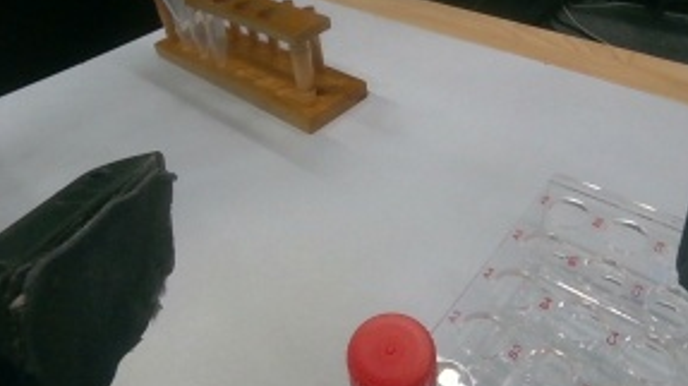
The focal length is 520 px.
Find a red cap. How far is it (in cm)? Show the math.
Position in the image: (391, 351)
Edge pixels: (348, 365), (435, 365)
Size in pixels = 435 - 348 = 87 px
Actual size: about 2.0 cm
Distance = focal length * actual size / size in pixels = 520 * 2.0 / 87 = 12.0 cm
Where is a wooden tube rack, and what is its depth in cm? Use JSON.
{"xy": [274, 73], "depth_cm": 46.4}
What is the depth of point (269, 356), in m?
0.260
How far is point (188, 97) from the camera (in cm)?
47.3
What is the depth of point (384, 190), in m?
0.349
